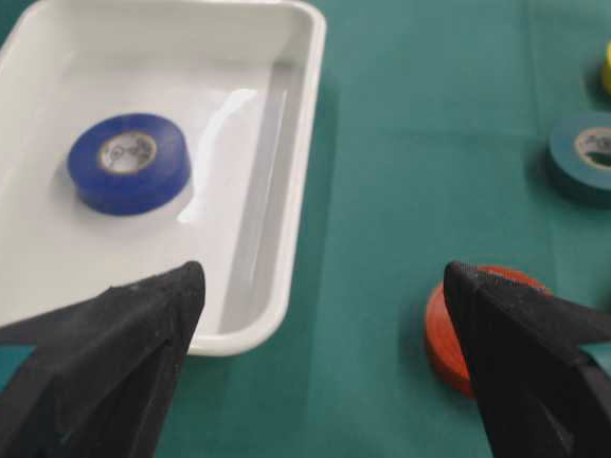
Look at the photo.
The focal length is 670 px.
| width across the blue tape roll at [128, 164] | 7.2 centimetres |
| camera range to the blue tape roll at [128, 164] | 44.2 centimetres |
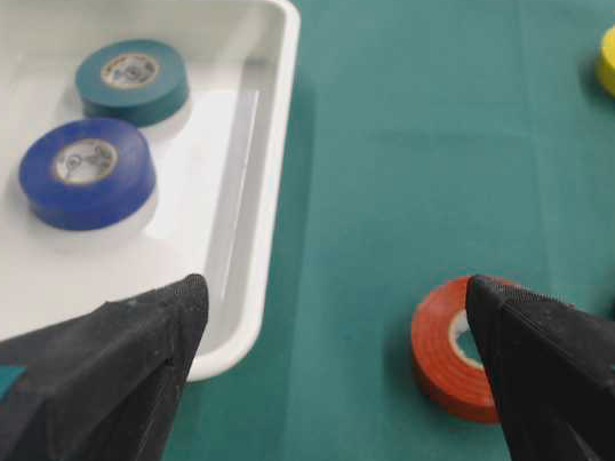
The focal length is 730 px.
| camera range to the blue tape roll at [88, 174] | 43.5 centimetres |
